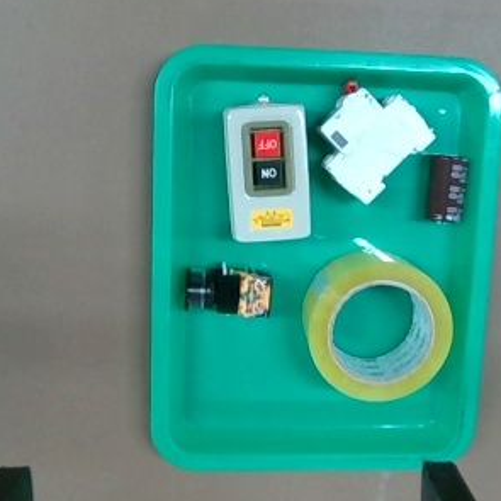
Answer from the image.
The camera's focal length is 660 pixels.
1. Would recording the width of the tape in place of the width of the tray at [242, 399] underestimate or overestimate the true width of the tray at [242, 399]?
underestimate
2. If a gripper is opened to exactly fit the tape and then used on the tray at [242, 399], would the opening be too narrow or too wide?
too narrow
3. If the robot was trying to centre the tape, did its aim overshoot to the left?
yes
